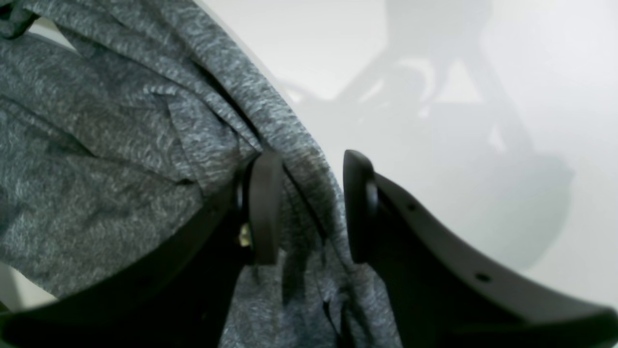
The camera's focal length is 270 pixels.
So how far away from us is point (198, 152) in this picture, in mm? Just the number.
123
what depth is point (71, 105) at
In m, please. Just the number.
0.129
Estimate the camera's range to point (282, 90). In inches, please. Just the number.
5.2
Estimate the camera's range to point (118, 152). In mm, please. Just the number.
133
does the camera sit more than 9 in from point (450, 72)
No
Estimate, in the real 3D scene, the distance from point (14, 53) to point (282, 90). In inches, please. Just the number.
5.5
